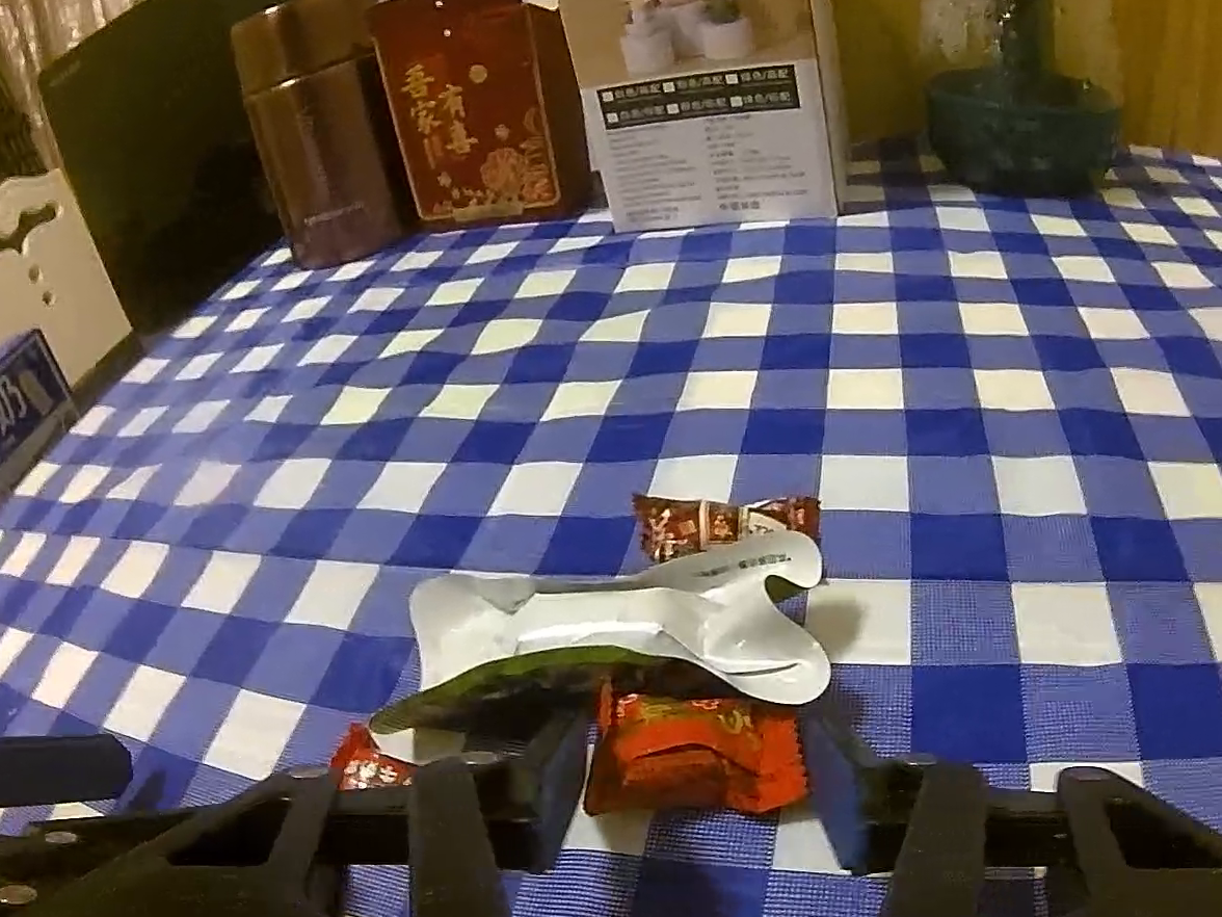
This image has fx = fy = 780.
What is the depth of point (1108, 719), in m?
0.161
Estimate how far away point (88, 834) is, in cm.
10.6
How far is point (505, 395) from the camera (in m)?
0.311
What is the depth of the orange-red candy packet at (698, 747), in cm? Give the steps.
Real span: about 2.4 cm
Opposite edges: (695, 809), (702, 699)
Span in pixels = sqrt((702 - 695)^2 + (809 - 699)^2) = 110 px
Distance from the camera = focal length * real span / span in pixels = 780 * 2.4 / 110 = 17.0 cm
